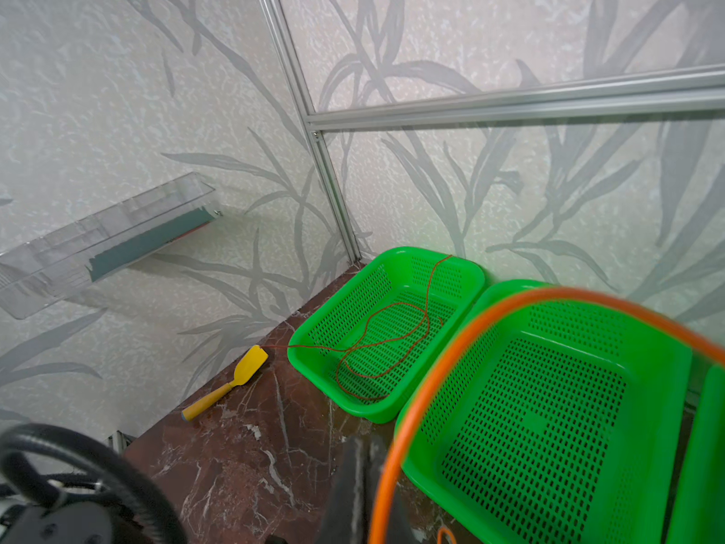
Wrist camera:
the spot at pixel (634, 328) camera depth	44.9 cm
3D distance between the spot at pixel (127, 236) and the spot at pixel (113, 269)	8.9 cm
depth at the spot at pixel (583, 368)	50.1 cm
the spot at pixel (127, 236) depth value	59.3 cm
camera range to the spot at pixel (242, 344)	84.2 cm
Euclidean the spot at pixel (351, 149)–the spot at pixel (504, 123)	37.7 cm
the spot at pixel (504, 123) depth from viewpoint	46.1 cm
